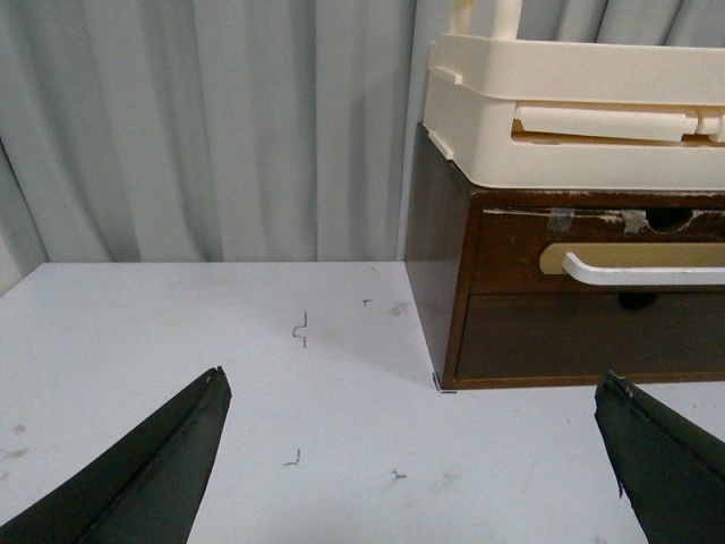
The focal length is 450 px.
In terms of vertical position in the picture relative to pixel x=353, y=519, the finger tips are further up.
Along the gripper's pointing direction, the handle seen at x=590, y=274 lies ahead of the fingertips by 23.9 cm.
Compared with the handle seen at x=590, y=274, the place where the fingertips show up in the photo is lower.
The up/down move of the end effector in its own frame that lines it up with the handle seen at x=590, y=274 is 11.0 cm down.
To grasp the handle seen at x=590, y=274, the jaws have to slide right.
